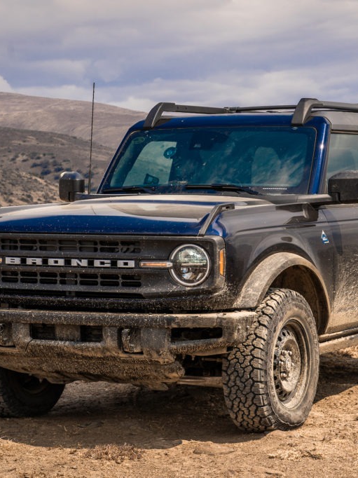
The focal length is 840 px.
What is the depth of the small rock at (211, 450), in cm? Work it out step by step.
Opposite edges: (194, 448), (234, 451)
Physical size ≈ 24.7 cm
Apparent size = √((234 − 194)² + (451 − 448)²) = 40 px
Depth = focal length × physical size ÷ apparent size = 840 × 24.7 ÷ 40 = 518.7 cm
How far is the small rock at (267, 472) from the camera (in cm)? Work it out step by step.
Opposite edges: (252, 472), (284, 472)
Physical size ≈ 17.7 cm
Apparent size = 284 − 252 = 32 px
Depth = focal length × physical size ÷ apparent size = 840 × 17.7 ÷ 32 = 464.6 cm
